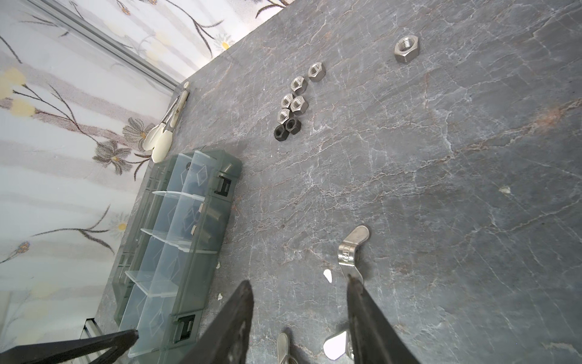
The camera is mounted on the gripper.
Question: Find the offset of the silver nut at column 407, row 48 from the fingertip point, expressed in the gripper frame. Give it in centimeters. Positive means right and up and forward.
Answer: (12.7, 10.2, 20.7)

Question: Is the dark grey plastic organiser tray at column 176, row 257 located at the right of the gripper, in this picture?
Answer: no

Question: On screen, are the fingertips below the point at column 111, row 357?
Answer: no

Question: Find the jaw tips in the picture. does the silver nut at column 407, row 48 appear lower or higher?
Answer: higher

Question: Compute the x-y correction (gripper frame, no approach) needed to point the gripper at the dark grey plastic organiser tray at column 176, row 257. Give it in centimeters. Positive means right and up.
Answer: (-18.8, -16.6)

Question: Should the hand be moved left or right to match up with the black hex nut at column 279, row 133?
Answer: left

